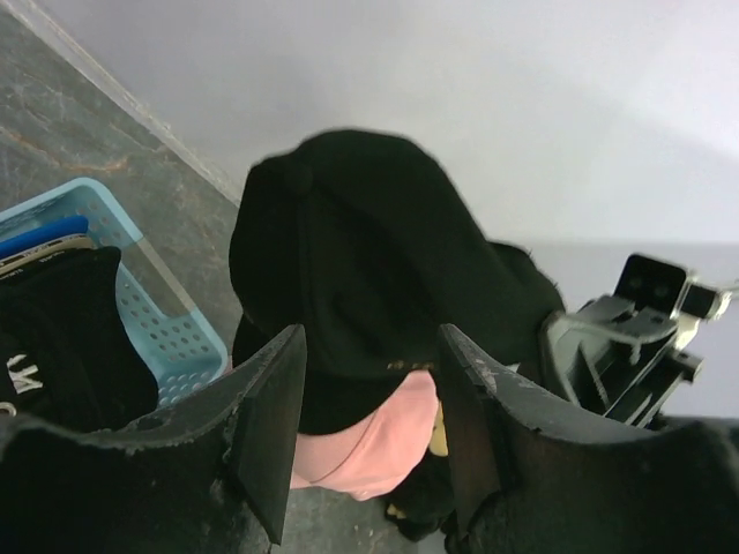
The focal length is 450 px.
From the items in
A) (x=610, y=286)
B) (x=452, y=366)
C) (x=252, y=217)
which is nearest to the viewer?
(x=452, y=366)

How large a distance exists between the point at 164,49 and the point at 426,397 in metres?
0.451

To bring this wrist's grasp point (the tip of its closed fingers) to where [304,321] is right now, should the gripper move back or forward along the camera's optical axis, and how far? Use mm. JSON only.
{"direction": "forward", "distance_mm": 75}

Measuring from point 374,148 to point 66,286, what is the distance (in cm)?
24.7

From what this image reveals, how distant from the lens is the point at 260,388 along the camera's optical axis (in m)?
0.091

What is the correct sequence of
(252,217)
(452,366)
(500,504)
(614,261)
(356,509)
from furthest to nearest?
(614,261) > (356,509) > (252,217) > (452,366) > (500,504)

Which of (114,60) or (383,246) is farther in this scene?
(114,60)

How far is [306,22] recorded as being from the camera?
0.438 m

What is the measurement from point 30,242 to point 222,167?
0.325 m

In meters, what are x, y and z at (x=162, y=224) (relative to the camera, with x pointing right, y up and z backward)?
(-0.248, 0.060, -0.519)

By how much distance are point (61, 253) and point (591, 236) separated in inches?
27.18

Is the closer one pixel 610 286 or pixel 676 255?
pixel 676 255

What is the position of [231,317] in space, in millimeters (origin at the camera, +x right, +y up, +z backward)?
(-187, -54, -581)

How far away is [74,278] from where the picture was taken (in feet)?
1.059

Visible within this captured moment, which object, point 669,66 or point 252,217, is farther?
point 669,66

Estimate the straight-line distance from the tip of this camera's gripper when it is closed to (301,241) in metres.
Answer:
0.086

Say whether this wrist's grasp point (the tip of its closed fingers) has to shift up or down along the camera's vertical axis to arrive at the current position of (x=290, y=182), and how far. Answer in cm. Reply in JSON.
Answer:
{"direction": "up", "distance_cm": 6.5}

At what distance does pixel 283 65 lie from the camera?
1.557 feet

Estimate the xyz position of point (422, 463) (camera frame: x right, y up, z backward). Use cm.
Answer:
(7.1, -29.5, -70.8)

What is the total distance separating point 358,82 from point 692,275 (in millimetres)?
365

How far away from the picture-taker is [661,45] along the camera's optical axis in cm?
43.8

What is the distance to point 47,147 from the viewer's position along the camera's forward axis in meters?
0.423

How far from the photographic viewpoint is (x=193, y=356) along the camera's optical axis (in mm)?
450

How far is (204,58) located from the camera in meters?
0.472

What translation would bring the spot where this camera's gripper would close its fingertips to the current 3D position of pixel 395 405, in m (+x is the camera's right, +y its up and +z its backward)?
(0.020, -0.102, -0.271)

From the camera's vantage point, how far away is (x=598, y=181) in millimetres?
606

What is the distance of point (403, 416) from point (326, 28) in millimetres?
385
